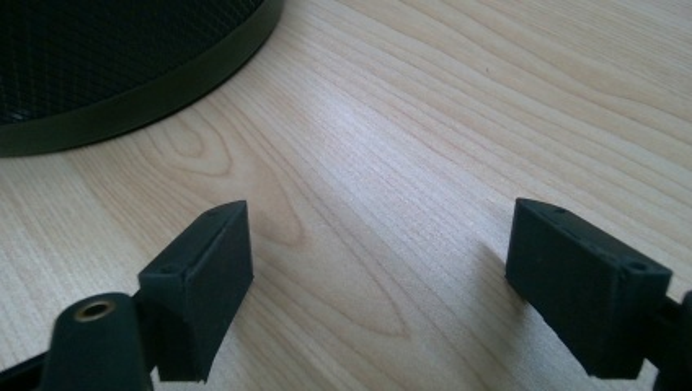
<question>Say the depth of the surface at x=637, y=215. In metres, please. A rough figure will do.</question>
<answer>0.11</answer>
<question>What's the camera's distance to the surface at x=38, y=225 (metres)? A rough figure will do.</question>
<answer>0.11</answer>
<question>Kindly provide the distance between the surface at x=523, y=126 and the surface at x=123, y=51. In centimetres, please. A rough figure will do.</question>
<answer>14</answer>
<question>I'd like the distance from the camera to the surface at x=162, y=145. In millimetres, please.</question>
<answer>128</answer>
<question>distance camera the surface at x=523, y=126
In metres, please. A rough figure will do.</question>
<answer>0.13</answer>
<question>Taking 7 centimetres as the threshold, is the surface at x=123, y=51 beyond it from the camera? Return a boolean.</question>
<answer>true</answer>
